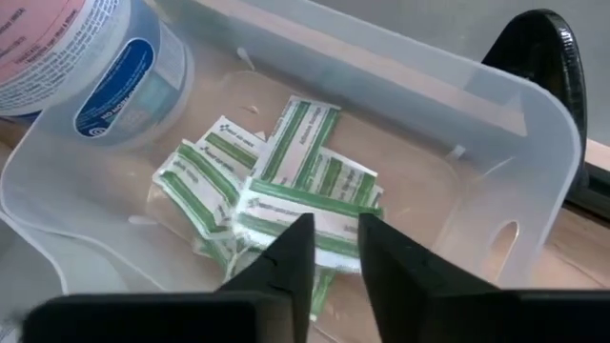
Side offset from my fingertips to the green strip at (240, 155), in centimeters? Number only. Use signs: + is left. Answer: +5.4
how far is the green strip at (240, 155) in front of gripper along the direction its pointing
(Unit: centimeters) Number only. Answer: 8.5
